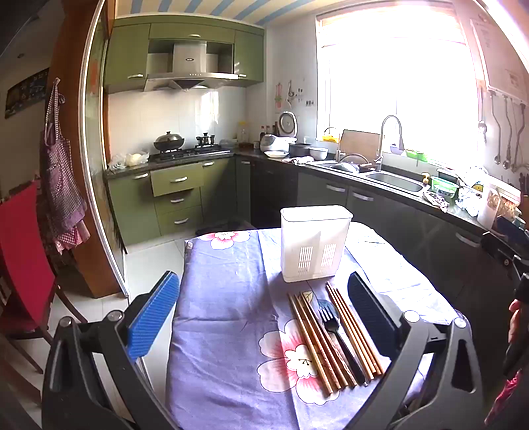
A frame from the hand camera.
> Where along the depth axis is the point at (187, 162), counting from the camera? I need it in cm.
Close to 169.8 cm.
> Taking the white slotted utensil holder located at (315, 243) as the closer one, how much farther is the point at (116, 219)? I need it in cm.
That's about 109.3 cm.
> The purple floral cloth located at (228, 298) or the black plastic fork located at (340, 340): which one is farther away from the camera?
My answer is the purple floral cloth.
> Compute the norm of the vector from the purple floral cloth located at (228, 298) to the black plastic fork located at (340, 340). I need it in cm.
~23.8 cm
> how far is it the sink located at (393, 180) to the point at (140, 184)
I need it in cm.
Somewhere around 197.0 cm.
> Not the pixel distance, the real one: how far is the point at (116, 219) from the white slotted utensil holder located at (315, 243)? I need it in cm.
Estimated: 179.0 cm.
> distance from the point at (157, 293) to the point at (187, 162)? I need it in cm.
~180.6 cm
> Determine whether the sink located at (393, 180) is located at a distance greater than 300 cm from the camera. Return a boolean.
False
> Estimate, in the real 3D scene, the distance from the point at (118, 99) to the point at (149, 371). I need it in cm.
238.2 cm
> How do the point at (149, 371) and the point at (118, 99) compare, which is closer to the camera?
The point at (149, 371) sits closer.
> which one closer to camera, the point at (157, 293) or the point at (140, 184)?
The point at (157, 293) is nearer.
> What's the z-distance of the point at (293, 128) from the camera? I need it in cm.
Roughly 178.1 cm from the viewpoint.
